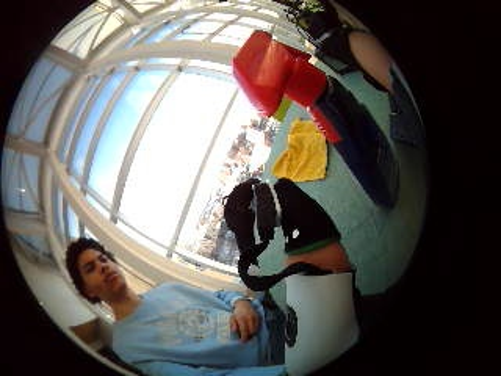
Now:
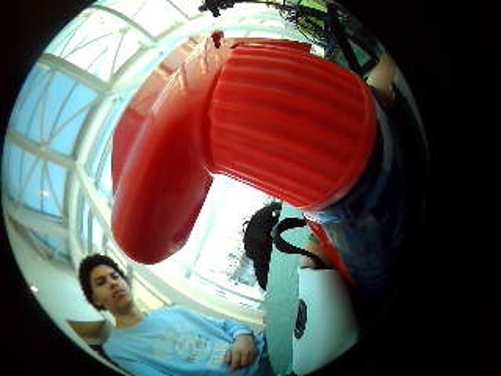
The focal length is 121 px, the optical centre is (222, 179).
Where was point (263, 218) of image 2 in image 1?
[243, 195]
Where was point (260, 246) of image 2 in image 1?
[241, 220]
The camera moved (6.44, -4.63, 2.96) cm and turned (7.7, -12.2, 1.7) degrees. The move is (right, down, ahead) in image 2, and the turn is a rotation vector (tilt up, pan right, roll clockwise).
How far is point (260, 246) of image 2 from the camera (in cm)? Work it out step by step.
Same point in image 1: (241, 220)
Lens distortion: too large to triangulate
Depth by eye ~ 71.1 cm
